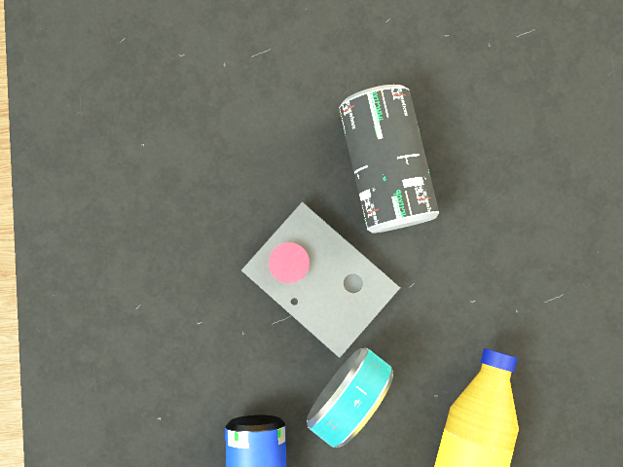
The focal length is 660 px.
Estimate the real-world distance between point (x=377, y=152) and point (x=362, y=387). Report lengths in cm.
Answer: 20 centimeters
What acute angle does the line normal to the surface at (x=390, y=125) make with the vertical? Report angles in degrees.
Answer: 6°
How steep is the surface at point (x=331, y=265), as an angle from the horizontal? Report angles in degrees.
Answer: 0°
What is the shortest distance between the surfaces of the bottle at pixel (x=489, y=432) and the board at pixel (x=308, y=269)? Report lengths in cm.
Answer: 9 centimeters
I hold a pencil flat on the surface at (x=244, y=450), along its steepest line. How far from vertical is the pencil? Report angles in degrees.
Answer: 73°
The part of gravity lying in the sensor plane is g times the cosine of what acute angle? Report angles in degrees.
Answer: 86°
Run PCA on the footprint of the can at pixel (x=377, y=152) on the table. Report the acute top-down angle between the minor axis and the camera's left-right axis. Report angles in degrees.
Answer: 18°
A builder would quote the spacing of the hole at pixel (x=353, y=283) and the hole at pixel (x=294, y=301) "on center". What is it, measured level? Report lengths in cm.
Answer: 6 centimeters
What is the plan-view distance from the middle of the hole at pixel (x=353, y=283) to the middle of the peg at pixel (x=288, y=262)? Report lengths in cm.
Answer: 6 centimeters
